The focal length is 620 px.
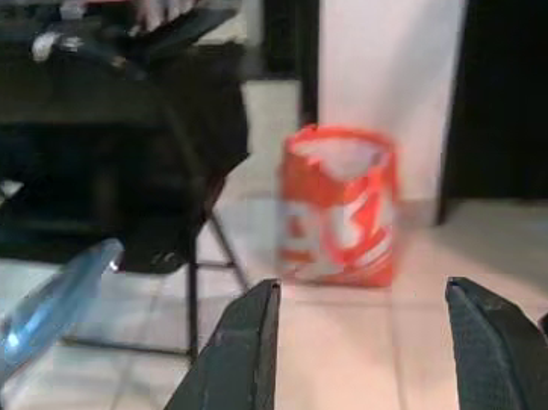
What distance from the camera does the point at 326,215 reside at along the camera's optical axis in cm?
126.3

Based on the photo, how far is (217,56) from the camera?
991mm

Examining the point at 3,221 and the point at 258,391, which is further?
the point at 3,221

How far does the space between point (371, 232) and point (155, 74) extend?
1.989ft

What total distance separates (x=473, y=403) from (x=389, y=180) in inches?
47.54

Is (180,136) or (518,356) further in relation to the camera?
(180,136)

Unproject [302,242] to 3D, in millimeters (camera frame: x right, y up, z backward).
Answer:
(62, -83, -1327)

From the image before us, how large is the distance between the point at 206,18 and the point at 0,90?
32.2cm

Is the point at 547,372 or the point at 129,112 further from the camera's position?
the point at 129,112

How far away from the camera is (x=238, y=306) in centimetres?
9.2

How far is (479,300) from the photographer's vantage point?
0.093 meters

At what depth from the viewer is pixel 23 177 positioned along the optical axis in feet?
3.238

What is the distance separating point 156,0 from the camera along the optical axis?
2.955 feet

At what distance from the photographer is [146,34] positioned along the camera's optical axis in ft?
2.957

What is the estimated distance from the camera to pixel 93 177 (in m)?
0.943

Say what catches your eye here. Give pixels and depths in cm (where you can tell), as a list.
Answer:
- black folding chair (93, 111)
- orange bag (336, 205): 123.9 cm

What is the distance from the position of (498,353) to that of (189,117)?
87.0 centimetres

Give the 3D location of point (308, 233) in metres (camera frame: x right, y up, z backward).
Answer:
(0.074, -0.062, -1.307)
